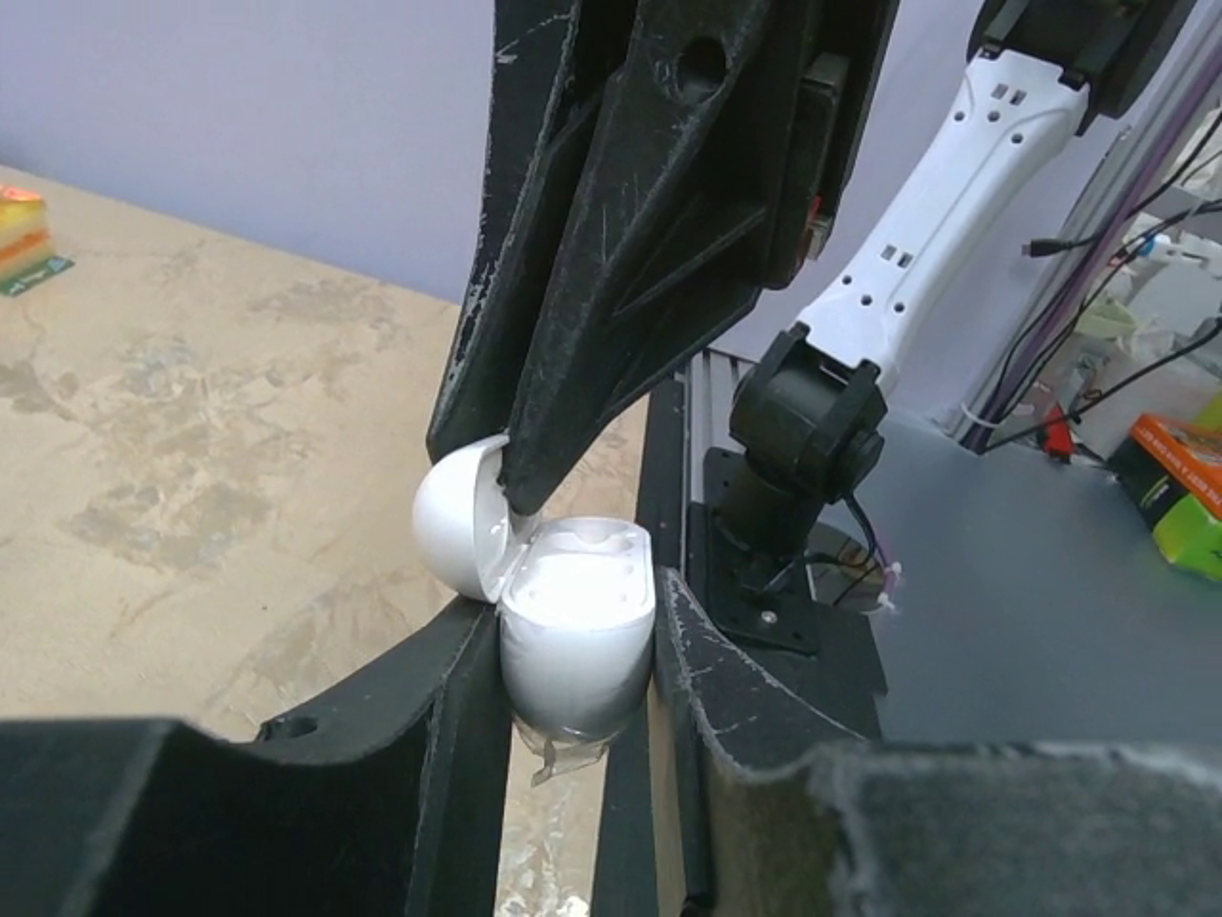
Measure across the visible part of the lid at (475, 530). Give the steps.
Physical size ≈ 2.4 cm
Endpoints: (449, 456), (499, 596)
Size in pixels = √((499 − 449)² + (596 − 456)²) = 149 px
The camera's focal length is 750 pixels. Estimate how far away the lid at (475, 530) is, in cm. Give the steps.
Depth = focal length × physical size ÷ size in pixels = 750 × 2.4 ÷ 149 = 12.1 cm
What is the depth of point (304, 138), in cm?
67.4
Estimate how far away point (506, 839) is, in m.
0.315
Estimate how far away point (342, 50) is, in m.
0.632
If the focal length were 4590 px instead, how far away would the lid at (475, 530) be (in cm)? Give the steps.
Depth = focal length × physical size ÷ size in pixels = 4590 × 2.4 ÷ 149 = 73.9 cm
